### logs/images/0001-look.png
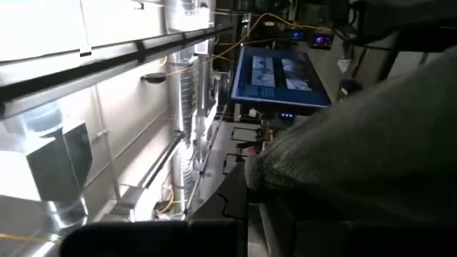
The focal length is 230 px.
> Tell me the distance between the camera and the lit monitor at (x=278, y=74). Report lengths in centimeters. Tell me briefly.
109.3 cm or so.
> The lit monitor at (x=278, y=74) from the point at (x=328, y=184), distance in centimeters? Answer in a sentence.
I'd say 107.6 cm.
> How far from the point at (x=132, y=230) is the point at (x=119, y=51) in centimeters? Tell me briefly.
~179.7 cm
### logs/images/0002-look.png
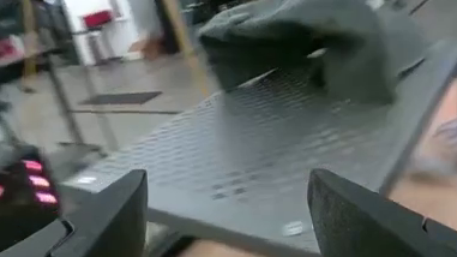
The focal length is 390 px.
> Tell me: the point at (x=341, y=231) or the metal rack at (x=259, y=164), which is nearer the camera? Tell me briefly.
the point at (x=341, y=231)
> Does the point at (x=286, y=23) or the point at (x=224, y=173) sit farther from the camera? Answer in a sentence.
The point at (x=286, y=23), it's more distant.
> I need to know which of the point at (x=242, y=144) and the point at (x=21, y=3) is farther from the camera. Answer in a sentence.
The point at (x=21, y=3) is farther.
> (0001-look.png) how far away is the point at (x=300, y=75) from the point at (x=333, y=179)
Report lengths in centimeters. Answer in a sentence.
My estimate is 112.3 cm.
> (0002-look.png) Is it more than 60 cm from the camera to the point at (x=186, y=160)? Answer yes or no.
no
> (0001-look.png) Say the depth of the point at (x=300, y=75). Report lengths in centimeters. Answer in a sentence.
I'd estimate 111.6 cm.
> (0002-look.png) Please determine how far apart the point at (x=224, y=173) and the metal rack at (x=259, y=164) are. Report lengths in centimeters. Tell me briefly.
2.3 cm
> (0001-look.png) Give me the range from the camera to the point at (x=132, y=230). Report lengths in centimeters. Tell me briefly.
Estimated at 3.5 cm.
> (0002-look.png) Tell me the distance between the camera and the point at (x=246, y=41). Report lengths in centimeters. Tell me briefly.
Depth: 34.4 cm.
